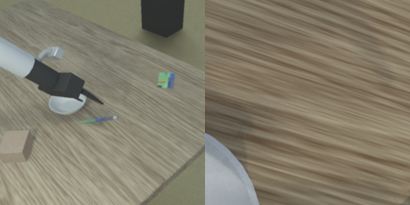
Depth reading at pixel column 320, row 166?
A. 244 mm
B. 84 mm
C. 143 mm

A

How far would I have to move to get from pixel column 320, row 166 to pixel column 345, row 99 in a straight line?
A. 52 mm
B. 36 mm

A

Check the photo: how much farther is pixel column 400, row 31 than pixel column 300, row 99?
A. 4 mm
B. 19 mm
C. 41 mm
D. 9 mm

C

